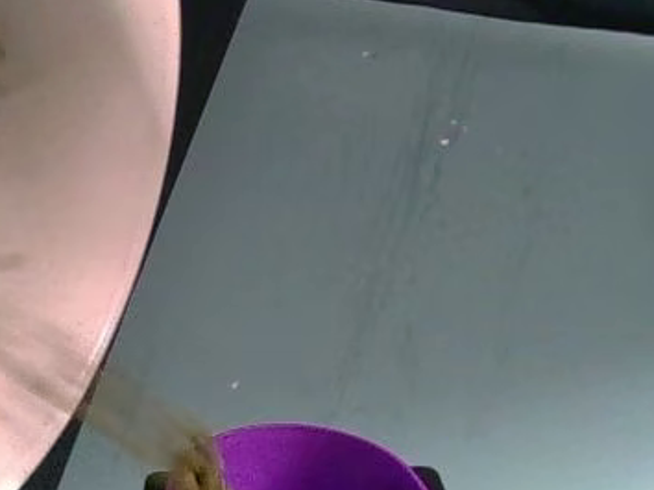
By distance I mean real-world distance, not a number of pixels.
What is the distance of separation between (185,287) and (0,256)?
1.894ft

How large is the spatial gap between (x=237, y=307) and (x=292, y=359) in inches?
3.09

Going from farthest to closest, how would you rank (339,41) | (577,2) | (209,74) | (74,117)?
(339,41), (577,2), (209,74), (74,117)

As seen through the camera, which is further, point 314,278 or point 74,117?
point 314,278

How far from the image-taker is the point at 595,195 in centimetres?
81.1

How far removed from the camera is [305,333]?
747mm

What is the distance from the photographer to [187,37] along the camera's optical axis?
1.423 ft

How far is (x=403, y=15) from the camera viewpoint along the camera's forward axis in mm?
881

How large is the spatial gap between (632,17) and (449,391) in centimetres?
43.3

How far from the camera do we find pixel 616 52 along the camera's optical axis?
2.856 feet

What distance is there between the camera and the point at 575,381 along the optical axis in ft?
2.446

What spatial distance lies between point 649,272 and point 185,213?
19.15 inches

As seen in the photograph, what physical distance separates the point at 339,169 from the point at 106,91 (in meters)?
0.632

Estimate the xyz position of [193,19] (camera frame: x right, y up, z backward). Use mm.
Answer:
(-81, 137, -433)

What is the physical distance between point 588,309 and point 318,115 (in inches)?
13.80

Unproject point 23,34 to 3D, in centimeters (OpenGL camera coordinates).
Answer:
(-7.5, 5.2, -17.2)

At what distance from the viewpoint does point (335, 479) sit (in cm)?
16.3

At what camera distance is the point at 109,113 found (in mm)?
185

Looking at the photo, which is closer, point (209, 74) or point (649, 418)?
point (209, 74)

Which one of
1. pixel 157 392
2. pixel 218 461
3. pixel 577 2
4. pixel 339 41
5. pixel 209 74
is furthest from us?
pixel 339 41

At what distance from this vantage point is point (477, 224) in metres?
0.794

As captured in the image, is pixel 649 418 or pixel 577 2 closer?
pixel 649 418

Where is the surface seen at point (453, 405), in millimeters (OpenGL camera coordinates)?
(121, -157, -732)
